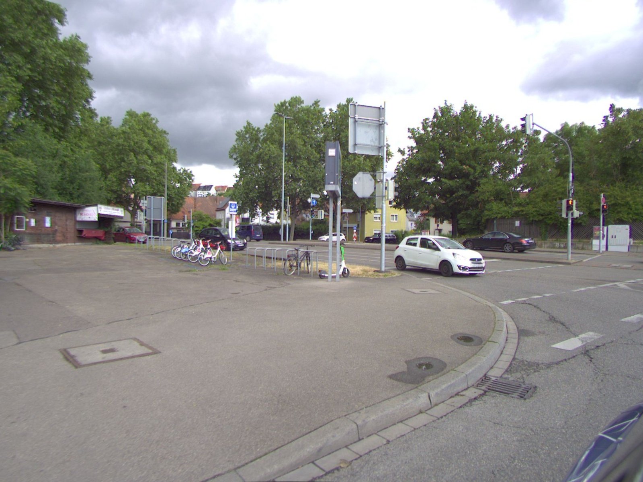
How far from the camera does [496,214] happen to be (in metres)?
36.2

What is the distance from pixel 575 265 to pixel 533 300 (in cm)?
1204

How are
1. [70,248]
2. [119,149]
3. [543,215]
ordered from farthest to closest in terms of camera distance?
1. [119,149]
2. [543,215]
3. [70,248]

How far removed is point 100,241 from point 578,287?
3080 centimetres

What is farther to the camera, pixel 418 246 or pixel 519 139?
pixel 519 139

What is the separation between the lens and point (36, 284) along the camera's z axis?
399 inches

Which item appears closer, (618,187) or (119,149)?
(618,187)

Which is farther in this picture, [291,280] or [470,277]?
[470,277]

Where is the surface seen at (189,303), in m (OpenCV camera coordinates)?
(-2.71, 1.24, 8.02)

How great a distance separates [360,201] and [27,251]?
44.2m

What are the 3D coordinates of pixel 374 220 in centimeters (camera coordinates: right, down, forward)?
(961, -363, 7425)

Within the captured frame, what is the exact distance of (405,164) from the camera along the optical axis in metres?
49.4

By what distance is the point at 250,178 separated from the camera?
57.3 metres

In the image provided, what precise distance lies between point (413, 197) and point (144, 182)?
1480 inches

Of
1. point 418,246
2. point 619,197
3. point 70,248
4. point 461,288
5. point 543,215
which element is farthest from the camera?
point 543,215

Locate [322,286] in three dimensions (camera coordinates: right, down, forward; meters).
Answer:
(0.00, 1.22, 11.28)

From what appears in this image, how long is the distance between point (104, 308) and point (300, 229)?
61.2 meters

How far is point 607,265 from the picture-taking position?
791 inches

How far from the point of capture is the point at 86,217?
88.6 feet

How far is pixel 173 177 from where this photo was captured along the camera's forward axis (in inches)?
2438

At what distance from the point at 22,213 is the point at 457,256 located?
23.4 meters

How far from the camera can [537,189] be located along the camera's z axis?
116ft

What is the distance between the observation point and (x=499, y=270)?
16868mm
